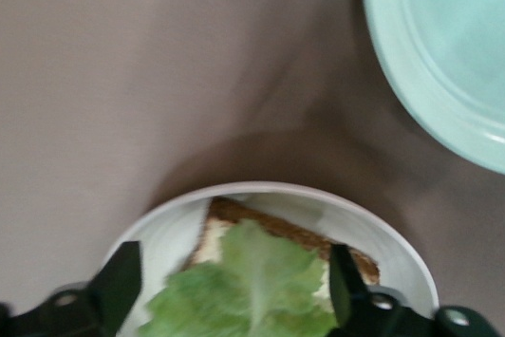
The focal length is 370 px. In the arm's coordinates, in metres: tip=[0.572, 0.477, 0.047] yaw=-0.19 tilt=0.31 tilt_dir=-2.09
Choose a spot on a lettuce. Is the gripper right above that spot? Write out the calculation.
Lettuce: at (252, 291)
Spot straight below the gripper: (249, 200)
Gap right in the picture ≈ 0.004 m
Gap up in the picture ≈ -0.033 m
Picture right, in the arm's axes = (cos(yaw), sin(yaw)) = (cos(-0.19), sin(-0.19)) = (0.982, -0.189)
Picture up, in the arm's axes = (-sin(yaw), cos(yaw)) = (0.189, 0.982)
Move = gap right × picture right + gap up × picture up = 0.004 × (0.982, -0.189) + (-0.033) × (0.189, 0.982) = (-0.002, -0.033) m
Target = tip + move = (0.572, 0.477) + (-0.002, -0.033) = (0.570, 0.444) m
Length of the move = √((-0.002)² + (-0.033)²) = 0.033 m
Lined up (within 0.02 m)? 0.033 ≥ 0.02, so no
